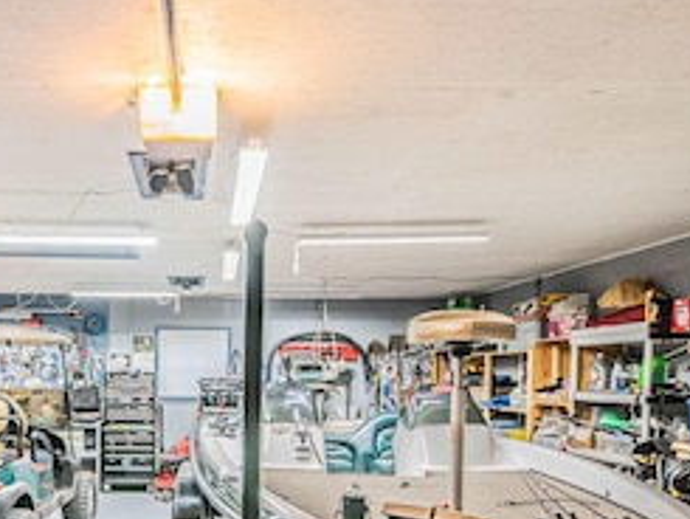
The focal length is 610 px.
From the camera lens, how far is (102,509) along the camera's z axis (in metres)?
6.20

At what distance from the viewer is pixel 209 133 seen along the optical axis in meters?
2.19

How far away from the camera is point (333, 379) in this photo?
8749mm

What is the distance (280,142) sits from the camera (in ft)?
9.78

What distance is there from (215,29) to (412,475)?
2974mm

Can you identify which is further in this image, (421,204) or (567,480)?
(421,204)

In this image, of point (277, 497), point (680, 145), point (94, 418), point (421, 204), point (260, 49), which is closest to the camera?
point (260, 49)

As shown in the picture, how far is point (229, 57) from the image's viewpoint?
207cm

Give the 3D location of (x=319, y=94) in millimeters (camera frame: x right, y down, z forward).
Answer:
(-165, -617, 2488)

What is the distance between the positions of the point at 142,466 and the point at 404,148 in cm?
605

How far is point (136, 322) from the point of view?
352 inches

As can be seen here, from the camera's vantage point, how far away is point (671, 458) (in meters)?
4.79

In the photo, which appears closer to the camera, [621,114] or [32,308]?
[621,114]

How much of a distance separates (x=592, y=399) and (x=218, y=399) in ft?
12.9

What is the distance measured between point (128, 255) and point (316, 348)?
4.51 m

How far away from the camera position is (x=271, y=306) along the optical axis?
9.39 meters

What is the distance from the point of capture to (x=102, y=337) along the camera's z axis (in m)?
8.73

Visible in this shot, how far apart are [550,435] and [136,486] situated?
4.75 metres

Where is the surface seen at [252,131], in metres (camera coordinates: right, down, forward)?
(-0.47, -0.56, 2.76)

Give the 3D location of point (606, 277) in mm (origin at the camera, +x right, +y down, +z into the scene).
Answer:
(2230, 249, 7064)

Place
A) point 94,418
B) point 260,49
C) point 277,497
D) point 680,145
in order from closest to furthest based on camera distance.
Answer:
1. point 260,49
2. point 277,497
3. point 680,145
4. point 94,418

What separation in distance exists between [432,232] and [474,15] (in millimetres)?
3265

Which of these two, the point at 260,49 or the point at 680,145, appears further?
the point at 680,145
